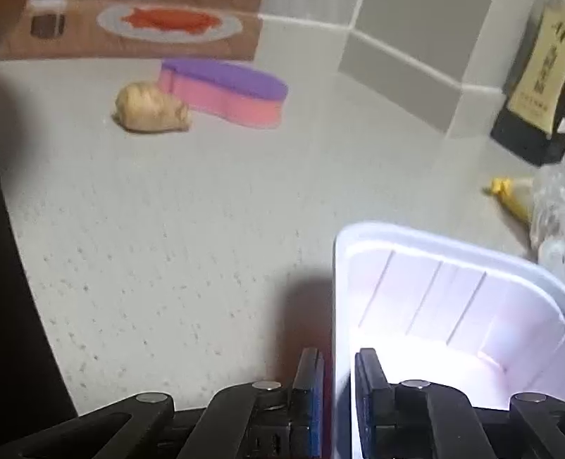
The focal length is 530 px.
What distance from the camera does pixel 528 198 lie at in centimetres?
39.6

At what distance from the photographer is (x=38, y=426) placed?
0.497ft

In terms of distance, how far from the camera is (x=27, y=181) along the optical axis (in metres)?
0.279

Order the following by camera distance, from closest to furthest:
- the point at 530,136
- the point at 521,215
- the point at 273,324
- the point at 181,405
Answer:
the point at 181,405, the point at 273,324, the point at 521,215, the point at 530,136

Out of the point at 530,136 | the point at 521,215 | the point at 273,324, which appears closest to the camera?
the point at 273,324

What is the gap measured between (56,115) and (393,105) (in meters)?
0.385

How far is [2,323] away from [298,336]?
126 mm

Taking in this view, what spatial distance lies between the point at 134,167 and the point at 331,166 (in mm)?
152

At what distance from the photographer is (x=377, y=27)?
24.66 inches

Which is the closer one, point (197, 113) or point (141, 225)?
point (141, 225)

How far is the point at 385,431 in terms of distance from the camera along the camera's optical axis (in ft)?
0.331

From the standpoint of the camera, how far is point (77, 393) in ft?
0.568

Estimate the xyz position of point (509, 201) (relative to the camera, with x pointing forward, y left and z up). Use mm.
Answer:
(416, -190, 24)

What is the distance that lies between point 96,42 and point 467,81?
395 millimetres

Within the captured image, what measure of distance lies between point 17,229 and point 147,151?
124mm

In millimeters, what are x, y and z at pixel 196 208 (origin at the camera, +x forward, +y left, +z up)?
(301, 49, 12)

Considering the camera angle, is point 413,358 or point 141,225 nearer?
point 413,358

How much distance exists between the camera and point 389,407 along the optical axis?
105 mm

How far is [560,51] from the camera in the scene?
1.637 ft

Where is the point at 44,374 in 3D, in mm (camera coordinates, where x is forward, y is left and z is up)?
(171, 86, -51)

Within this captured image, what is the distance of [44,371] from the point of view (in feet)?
0.564

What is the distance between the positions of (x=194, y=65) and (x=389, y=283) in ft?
0.998

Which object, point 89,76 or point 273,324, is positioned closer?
point 273,324
